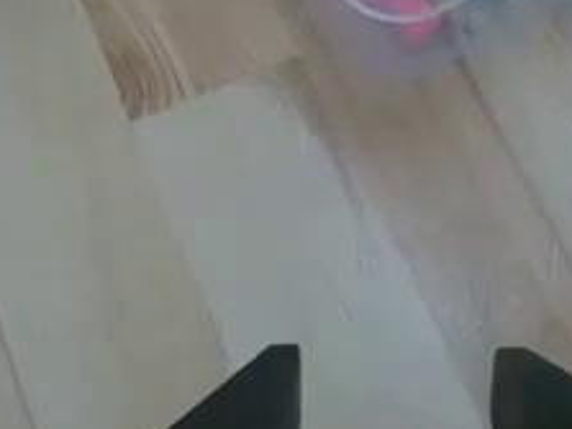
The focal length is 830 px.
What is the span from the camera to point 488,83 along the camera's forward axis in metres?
0.20

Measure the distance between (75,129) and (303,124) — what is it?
54 mm

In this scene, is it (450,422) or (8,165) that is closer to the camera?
(450,422)

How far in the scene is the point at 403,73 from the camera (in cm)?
20.3

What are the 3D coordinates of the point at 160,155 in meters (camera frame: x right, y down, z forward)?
(-0.029, -0.014, 0.199)

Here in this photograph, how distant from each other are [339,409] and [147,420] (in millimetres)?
41

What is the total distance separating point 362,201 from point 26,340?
0.08 m

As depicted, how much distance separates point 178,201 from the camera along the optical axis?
194mm

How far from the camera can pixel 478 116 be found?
198 millimetres

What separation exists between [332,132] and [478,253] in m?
0.04

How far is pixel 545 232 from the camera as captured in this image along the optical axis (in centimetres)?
18.8

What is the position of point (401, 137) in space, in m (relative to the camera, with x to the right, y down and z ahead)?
(0.028, -0.018, 0.197)

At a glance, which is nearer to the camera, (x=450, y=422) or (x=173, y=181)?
(x=450, y=422)

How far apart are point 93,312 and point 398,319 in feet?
0.22

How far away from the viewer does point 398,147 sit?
0.20 m

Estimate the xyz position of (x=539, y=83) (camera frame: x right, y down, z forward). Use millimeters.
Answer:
(62, -32, 200)

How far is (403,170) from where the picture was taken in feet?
0.64

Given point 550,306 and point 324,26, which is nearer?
point 550,306

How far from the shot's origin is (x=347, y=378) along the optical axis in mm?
180

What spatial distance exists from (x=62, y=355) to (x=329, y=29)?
3.92 inches

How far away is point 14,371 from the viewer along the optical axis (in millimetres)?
184
